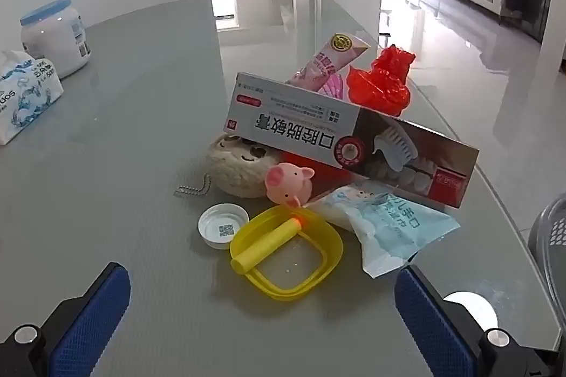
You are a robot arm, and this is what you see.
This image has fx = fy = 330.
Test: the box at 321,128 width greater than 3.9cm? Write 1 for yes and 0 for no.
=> 1
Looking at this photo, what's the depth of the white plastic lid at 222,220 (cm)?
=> about 27.3cm
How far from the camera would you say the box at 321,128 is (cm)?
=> about 25.9cm
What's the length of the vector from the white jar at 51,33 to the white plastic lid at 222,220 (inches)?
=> about 22.2in
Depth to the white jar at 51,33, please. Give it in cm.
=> about 52.2cm
